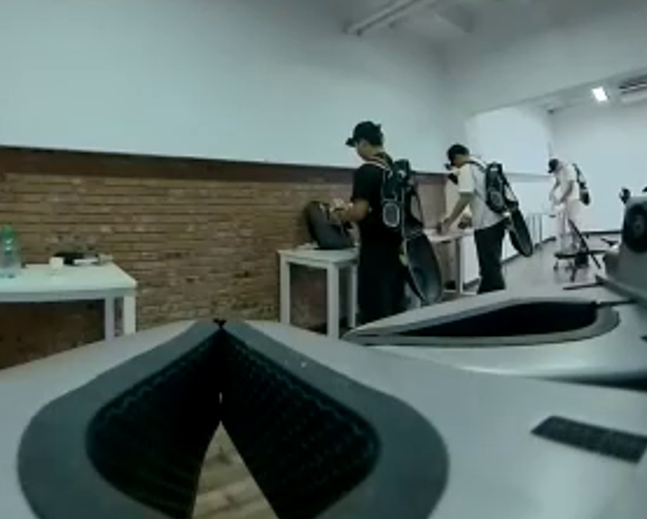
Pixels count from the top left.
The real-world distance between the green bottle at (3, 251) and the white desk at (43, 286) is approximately 0.9 ft.
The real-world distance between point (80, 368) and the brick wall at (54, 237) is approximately 7.0 ft.
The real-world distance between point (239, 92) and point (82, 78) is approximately 3.6 ft.
